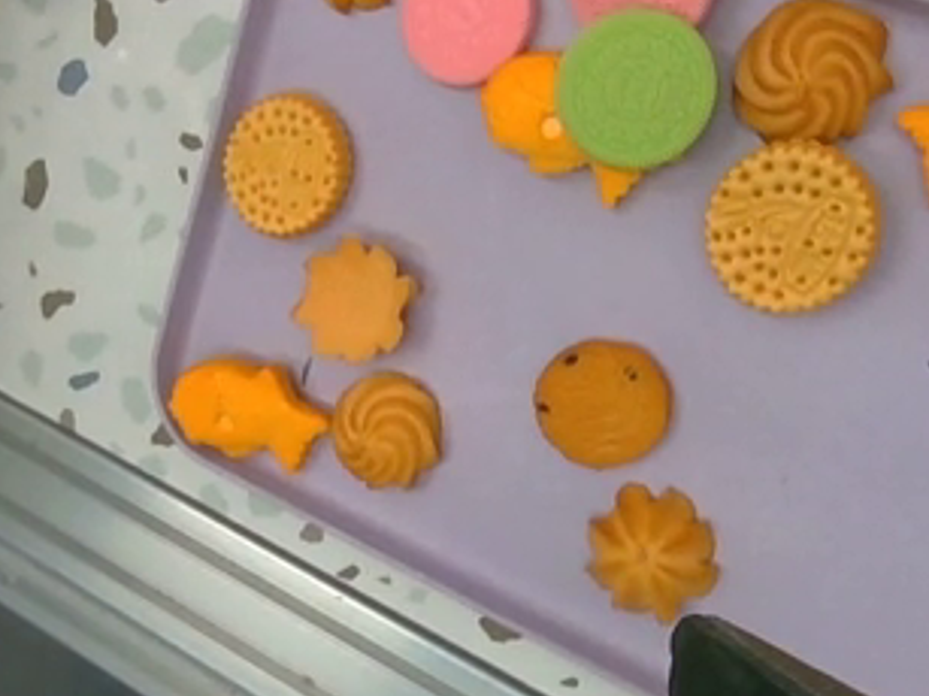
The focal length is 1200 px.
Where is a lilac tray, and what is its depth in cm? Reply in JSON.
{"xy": [912, 506], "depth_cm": 34.5}
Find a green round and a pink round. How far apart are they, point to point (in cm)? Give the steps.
Green round: at (636, 74), depth ~ 33.6 cm
Pink round: at (470, 4), depth ~ 36.9 cm
Gap across the image ~ 5.5 cm
Depth gap = 36.9 - 33.6 = 3.3 cm
Distance = sqrt(gap across the image**2 + depth gap**2) = sqrt(5.5**2 + 3.3**2) = 6.4 cm
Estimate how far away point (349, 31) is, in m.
0.40
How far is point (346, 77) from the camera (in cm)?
40.0
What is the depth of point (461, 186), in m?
0.39
